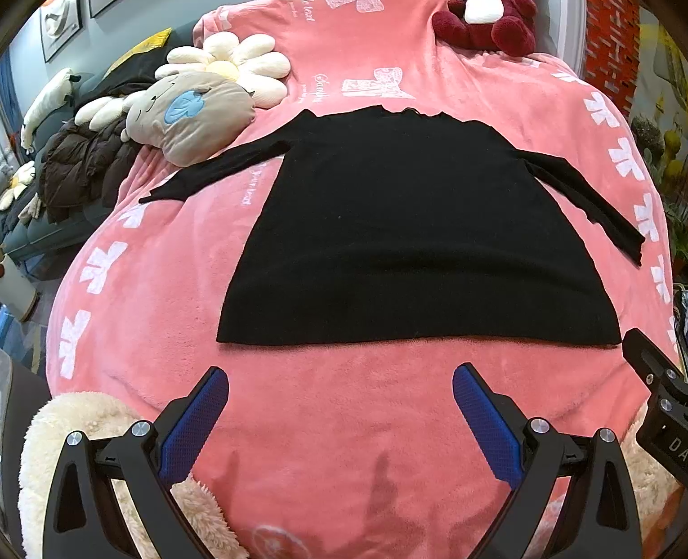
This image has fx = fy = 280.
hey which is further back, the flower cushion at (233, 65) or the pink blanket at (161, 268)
flower cushion
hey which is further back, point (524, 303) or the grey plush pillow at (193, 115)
grey plush pillow at (193, 115)
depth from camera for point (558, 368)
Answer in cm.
17.4
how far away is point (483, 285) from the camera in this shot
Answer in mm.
215
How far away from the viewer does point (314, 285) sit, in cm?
22.7
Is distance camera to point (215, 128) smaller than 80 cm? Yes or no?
yes
